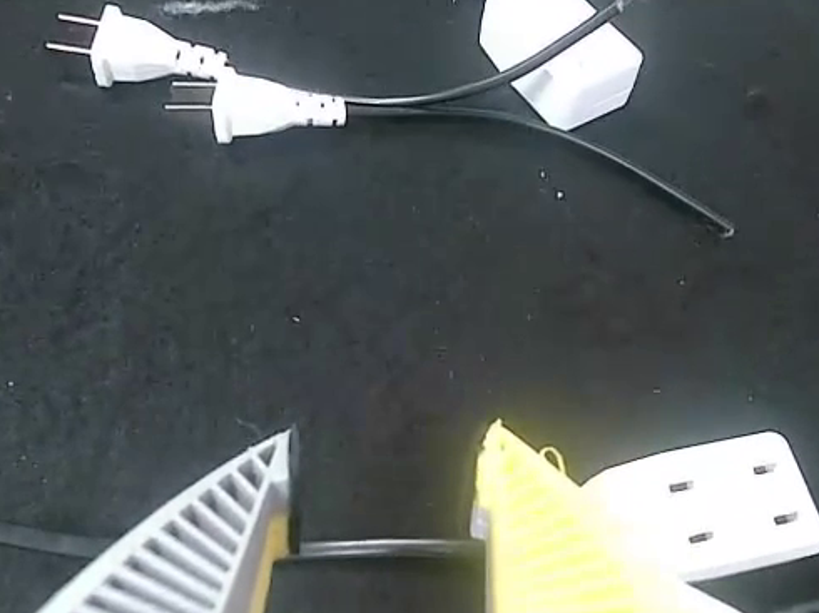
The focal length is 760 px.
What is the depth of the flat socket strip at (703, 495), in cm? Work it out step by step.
Actual size ≈ 3.0 cm
Edges: (692, 447), (722, 577)
Size in pixels = √((722 − 692)² + (577 − 447)²) = 133 px
Distance from the camera = focal length × actual size / size in pixels = 760 × 3.0 / 133 = 17.1 cm
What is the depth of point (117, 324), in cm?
20.2
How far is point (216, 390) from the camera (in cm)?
19.6
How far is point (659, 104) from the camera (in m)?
0.254
